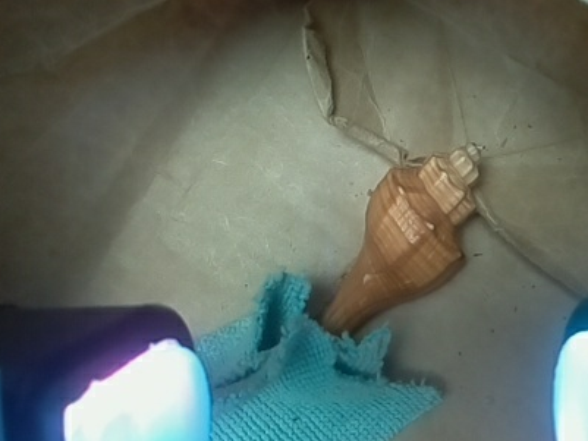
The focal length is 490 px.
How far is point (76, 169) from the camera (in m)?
0.148
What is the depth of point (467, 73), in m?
0.161
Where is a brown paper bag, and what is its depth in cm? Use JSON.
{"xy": [185, 117], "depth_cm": 16.0}
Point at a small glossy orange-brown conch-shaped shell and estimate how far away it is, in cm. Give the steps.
Position in the image: (415, 238)
Edge pixels: (365, 227), (459, 264)
Size in the image = sqrt((459 - 365)**2 + (264 - 227)**2) = 101 px
True size ~ 2.9 cm
Depth = focal length * true size / size in the image = 490 * 2.9 / 101 = 14.1 cm
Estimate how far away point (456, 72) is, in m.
0.161
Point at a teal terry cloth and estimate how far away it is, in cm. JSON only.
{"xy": [294, 413], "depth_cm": 13.9}
